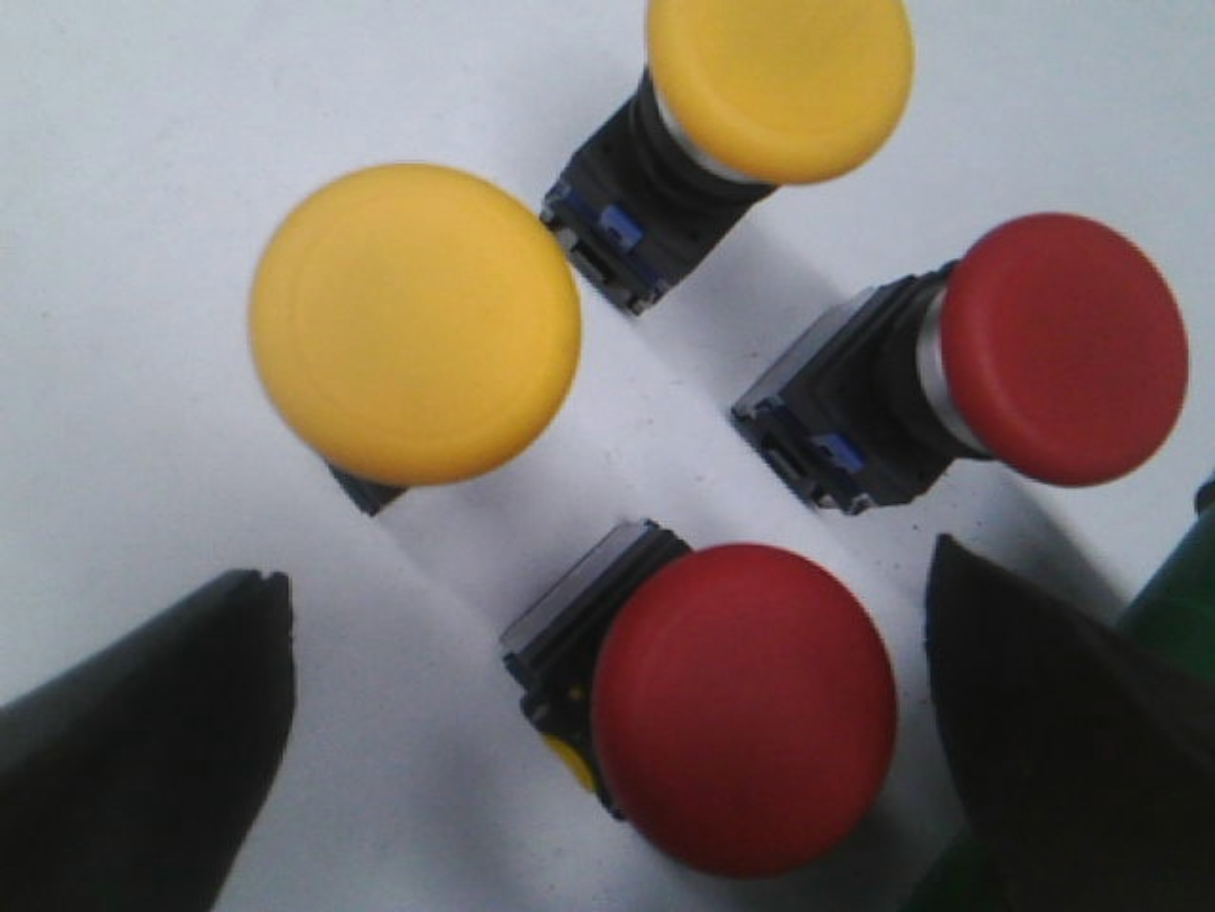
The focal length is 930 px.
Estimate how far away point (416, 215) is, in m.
0.109
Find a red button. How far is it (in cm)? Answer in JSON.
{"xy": [745, 692], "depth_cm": 11.1}
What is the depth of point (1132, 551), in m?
0.217
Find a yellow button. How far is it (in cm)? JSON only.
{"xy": [414, 323], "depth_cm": 10.7}
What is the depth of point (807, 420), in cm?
17.3
